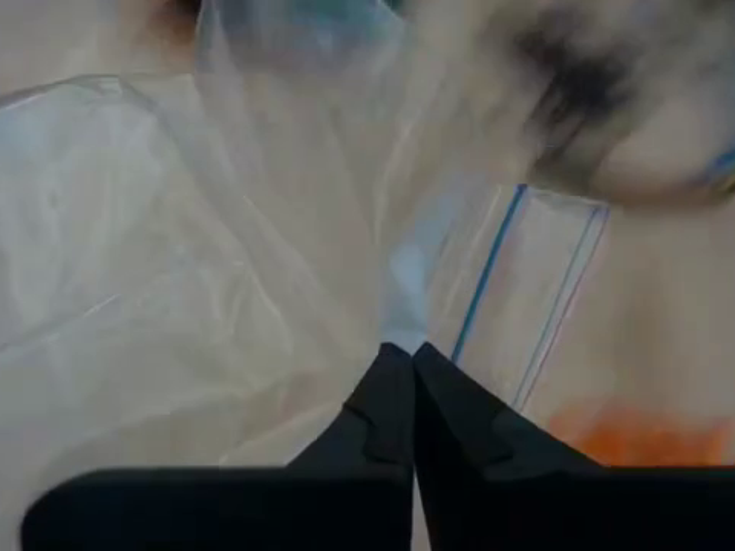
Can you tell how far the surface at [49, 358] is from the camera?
0.210 meters
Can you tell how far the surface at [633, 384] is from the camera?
0.239 meters
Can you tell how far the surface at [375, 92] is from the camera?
0.340 meters
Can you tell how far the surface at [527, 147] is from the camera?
0.328 meters
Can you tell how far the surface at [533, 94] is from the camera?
0.360 meters
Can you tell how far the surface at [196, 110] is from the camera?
0.299 meters
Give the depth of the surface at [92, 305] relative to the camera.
0.227 meters
